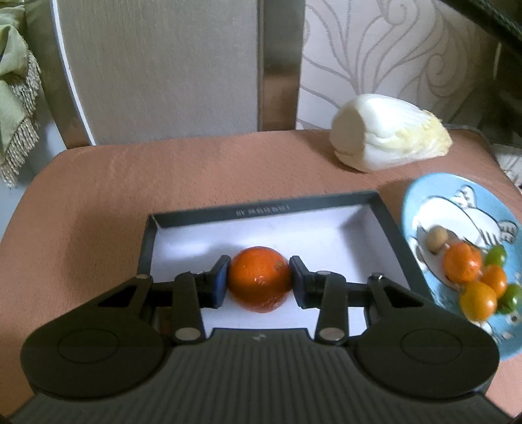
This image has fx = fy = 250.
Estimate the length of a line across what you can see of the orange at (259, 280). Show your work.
Real size ~ 3.8 cm
Edges: (259, 246), (259, 312)
Size in pixels = 312 - 246 = 66 px
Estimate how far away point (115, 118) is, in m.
0.311
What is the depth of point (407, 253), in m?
0.143
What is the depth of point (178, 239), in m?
0.177
